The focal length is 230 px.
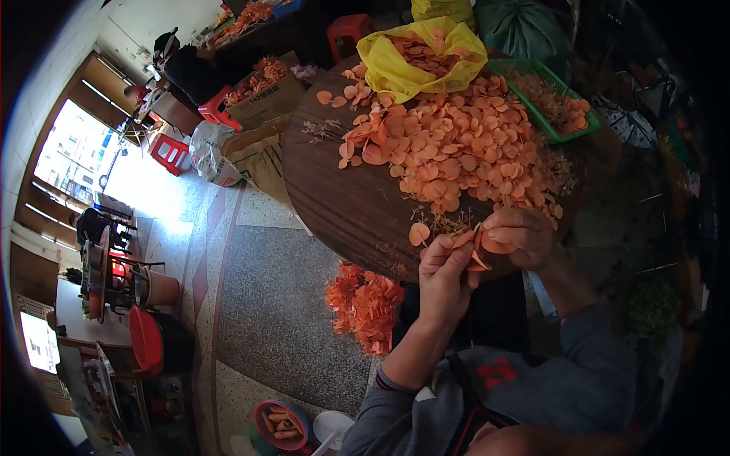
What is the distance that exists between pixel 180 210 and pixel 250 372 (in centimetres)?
167.8

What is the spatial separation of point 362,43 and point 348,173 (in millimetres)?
468

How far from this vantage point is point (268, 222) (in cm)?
142.8

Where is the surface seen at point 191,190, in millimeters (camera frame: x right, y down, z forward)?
(-1616, -371, 1804)

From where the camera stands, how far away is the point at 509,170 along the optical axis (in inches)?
15.04

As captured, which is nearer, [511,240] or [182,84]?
[511,240]

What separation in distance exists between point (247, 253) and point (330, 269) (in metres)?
0.609

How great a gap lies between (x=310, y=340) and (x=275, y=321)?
0.818 ft

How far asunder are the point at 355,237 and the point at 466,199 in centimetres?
23.9

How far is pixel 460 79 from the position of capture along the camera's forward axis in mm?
412

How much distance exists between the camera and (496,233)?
21.4 centimetres

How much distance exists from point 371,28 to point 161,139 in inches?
90.07

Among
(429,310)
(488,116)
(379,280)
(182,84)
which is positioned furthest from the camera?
(182,84)

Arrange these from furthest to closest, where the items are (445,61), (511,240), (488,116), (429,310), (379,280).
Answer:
(379,280), (445,61), (488,116), (429,310), (511,240)

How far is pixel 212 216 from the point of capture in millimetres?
1613

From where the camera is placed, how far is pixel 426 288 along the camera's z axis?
0.834 ft

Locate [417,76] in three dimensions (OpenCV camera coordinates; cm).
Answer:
(13.8, -36.1, 45.3)

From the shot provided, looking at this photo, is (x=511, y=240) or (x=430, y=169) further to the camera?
(x=430, y=169)

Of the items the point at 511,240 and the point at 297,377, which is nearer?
the point at 511,240

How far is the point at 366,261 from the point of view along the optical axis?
17.93 inches

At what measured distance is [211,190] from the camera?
1.704m

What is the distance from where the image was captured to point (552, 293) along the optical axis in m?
0.257

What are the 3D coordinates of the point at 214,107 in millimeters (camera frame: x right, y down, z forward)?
(-1146, -966, 1397)
